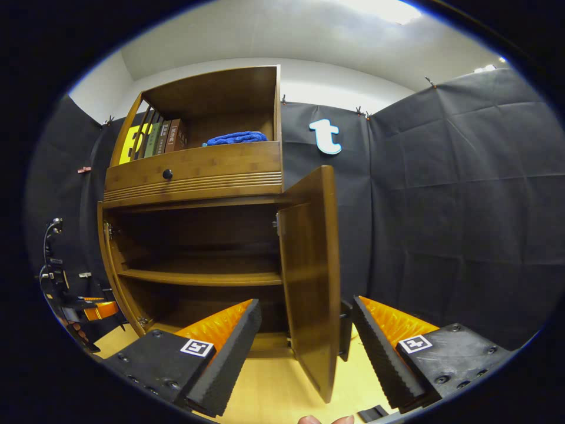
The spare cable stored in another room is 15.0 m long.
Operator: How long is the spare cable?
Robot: 15.0 m
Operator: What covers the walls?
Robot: The walls are mostly covered with black fabric-like sheeting.
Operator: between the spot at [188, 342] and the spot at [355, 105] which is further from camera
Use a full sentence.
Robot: Of the spot at [188, 342] and the spot at [355, 105], the one sitting further away is the spot at [355, 105].
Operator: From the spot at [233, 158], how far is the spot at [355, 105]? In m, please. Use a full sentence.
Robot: distance from the spot at [233, 158] to the spot at [355, 105] is roughly 1.436 m
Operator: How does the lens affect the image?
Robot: Fisheye distortion with dark, rounded edges
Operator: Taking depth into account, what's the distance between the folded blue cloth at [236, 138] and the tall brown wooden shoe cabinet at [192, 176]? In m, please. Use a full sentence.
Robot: The 3D distance between the folded blue cloth at [236, 138] and the tall brown wooden shoe cabinet at [192, 176] comes to 0.201 m.
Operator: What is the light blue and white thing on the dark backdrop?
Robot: A letter "t" decoration
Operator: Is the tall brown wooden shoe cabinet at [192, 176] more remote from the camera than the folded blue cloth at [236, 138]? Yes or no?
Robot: no
